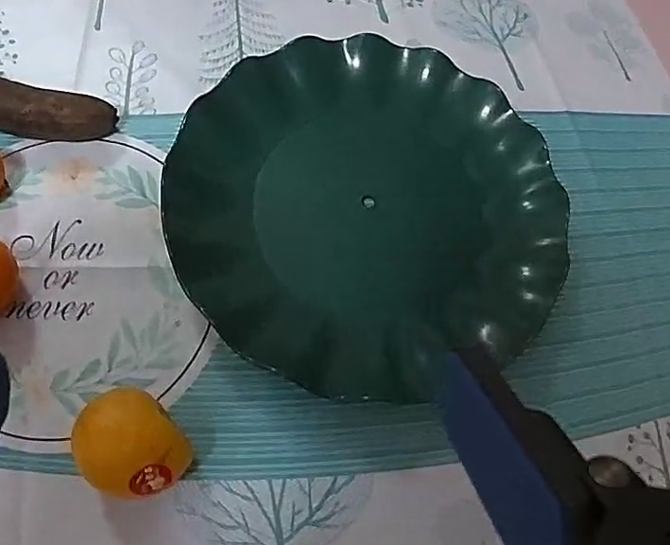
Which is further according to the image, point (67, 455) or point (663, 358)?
point (663, 358)

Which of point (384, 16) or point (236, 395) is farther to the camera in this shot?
point (384, 16)

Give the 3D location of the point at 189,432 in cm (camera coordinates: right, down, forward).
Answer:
(-7.0, 8.2, 27.8)

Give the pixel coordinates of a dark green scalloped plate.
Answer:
[363,201]

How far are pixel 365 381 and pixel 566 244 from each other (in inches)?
5.69

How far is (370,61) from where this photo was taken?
36.6 centimetres

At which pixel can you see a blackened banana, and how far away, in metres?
(32, 106), 0.308 metres

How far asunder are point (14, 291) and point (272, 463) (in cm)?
16.3

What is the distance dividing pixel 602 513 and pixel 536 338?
22.7 centimetres

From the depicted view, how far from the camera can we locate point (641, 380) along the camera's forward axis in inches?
12.63

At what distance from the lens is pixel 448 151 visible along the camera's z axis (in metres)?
0.360

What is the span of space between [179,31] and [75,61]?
0.080 m

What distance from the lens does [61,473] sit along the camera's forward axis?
0.258 m

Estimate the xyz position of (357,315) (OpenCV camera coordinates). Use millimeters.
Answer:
(12, 23, 309)

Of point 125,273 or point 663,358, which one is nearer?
point 125,273

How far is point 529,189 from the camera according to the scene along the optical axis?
0.341 m

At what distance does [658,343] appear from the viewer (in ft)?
1.089

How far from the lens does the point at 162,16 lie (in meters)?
0.389

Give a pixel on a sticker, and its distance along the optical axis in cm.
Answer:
[151,479], 23.3 cm

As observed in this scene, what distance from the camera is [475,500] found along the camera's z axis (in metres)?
0.283
